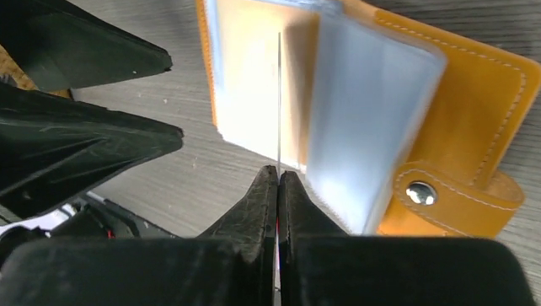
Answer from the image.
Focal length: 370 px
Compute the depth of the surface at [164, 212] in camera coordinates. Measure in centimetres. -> Approximately 39.7 cm.
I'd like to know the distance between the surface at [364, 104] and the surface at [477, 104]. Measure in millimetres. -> About 39 mm apart.
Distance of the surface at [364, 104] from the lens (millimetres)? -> Around 136 mm.
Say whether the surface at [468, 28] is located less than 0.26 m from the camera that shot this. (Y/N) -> Y
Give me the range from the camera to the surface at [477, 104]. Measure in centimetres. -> Approximately 11.0 cm.
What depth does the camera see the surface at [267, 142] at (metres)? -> I'd say 0.207 m.
